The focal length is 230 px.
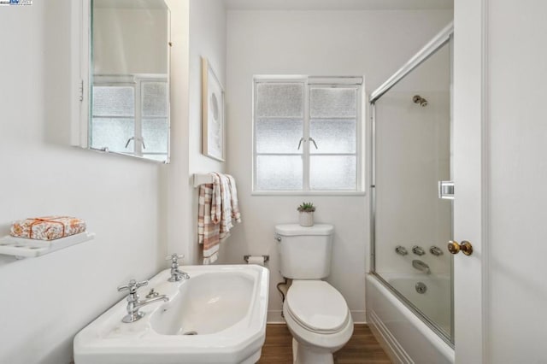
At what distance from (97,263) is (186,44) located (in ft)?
3.15

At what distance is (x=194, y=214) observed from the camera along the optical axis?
114cm

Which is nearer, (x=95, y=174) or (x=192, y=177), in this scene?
(x=95, y=174)

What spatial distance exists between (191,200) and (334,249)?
1.20m

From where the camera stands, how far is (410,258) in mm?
1606

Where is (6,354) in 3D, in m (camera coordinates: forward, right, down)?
(0.43, -0.50, 0.32)

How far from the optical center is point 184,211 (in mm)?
1048

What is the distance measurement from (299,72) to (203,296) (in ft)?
5.57

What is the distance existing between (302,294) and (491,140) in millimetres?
1159

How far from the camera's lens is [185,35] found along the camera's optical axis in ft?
3.43

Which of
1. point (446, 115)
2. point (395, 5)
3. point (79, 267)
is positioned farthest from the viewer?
point (395, 5)

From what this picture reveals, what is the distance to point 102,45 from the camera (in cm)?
62

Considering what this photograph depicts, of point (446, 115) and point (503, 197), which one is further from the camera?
point (446, 115)

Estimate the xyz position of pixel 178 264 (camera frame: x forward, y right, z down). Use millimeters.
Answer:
(1005, -420, 363)

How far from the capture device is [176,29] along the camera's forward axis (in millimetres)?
1049

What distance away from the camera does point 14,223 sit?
430 mm

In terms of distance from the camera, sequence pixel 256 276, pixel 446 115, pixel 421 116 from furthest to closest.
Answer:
pixel 421 116
pixel 446 115
pixel 256 276

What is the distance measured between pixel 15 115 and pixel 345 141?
72.2 inches

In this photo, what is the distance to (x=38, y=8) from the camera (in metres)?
0.48

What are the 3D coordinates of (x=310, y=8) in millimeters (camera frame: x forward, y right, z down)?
(1794, 292, -1361)

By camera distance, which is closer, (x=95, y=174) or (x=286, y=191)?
(x=95, y=174)

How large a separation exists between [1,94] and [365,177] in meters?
1.87

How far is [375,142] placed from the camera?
5.85 feet
